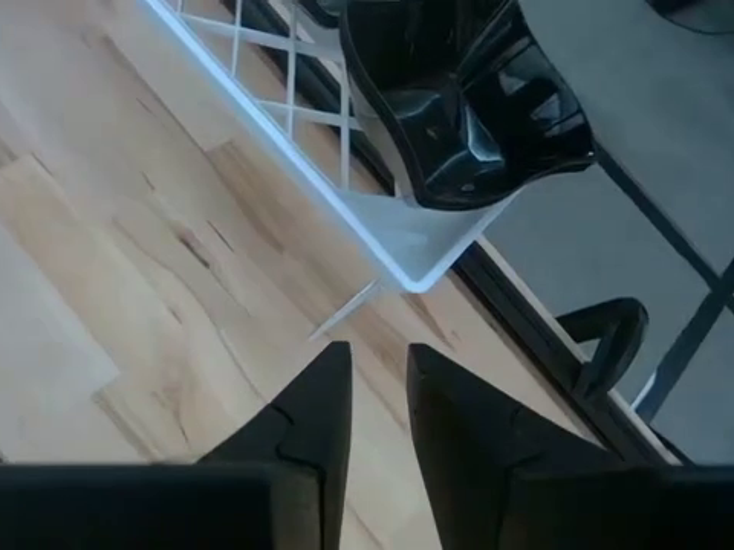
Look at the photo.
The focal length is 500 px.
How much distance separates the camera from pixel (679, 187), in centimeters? The depth is 185.2 cm.
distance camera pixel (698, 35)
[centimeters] Maybe 216.2 cm.
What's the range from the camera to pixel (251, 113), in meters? About 0.189 m from the camera.
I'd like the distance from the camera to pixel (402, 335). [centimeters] Estimated at 34.1 cm.
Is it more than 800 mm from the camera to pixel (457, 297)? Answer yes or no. No
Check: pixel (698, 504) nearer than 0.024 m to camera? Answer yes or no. No
